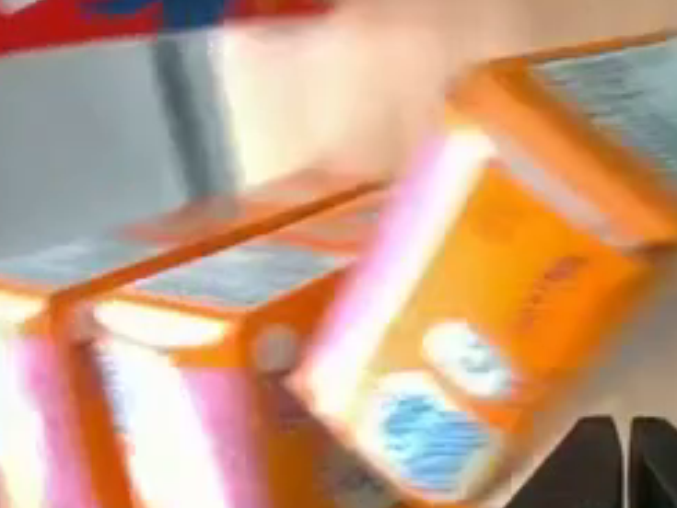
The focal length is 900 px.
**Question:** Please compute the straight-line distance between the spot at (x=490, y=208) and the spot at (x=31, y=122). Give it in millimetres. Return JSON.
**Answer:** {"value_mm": 1991}

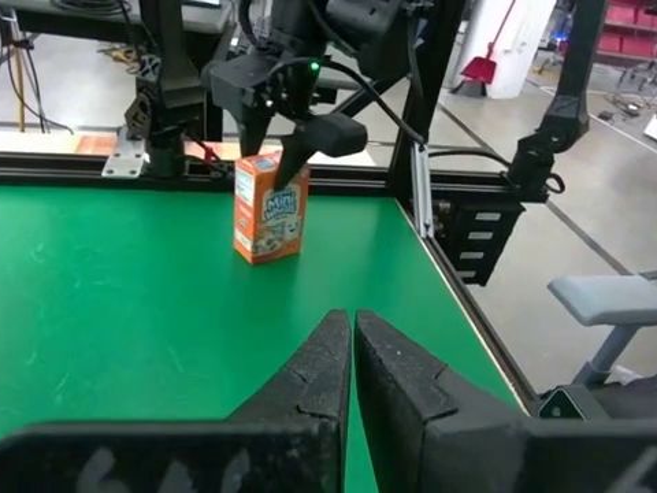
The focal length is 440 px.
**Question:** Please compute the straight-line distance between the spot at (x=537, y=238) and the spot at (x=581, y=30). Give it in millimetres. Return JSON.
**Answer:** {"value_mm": 1842}

